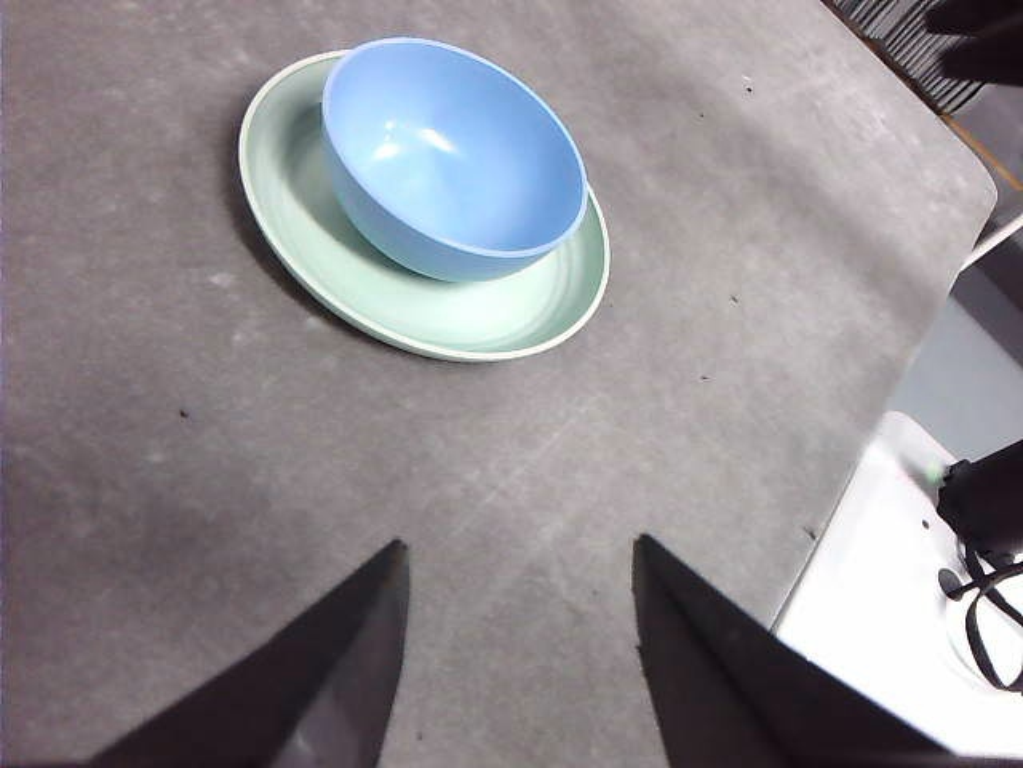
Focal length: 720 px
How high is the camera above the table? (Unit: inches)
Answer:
11.4 inches.
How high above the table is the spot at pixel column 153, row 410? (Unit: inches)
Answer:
0.0 inches.
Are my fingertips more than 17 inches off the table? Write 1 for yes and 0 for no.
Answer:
0.
